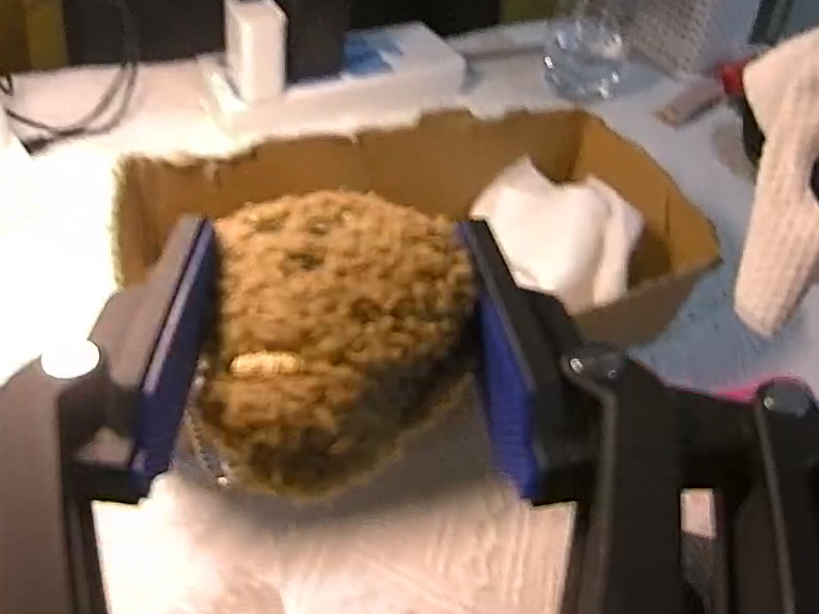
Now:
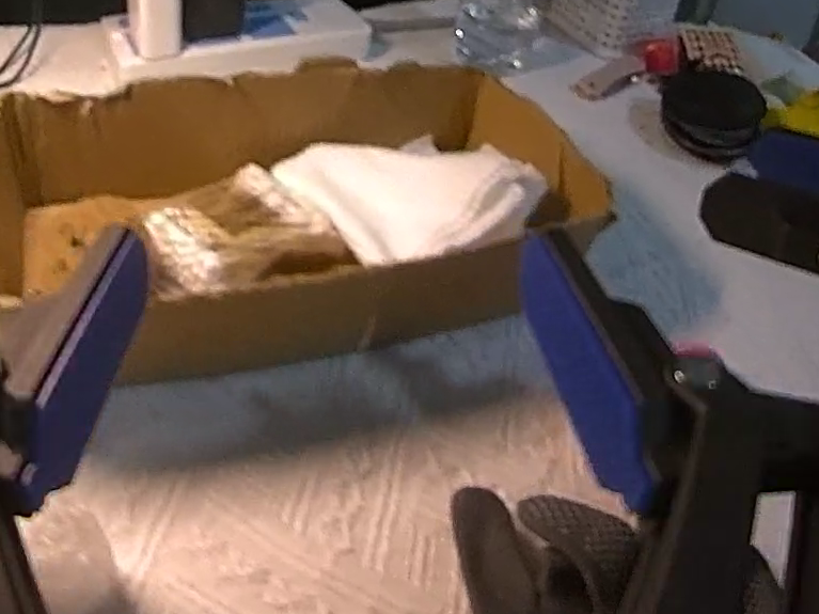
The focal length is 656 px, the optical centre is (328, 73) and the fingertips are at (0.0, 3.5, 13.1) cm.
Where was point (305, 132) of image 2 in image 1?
[426, 183]
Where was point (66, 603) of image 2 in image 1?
out of view
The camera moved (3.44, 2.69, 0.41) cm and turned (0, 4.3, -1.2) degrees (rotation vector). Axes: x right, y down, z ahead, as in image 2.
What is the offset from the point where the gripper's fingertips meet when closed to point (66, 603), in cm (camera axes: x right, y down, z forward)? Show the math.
In image 1: out of view, so can't triangulate
Depth by eye ~ 12.9 cm
Right of the camera ~ -7.5 cm
Down from the camera ~ 15.1 cm
From the fingertips = (right, down, depth) - fingertips = (-7.5, 15.1, 12.9) - (0.0, 3.5, 13.1) = (-7.5, 11.6, -0.2) cm
Between the fingers? no
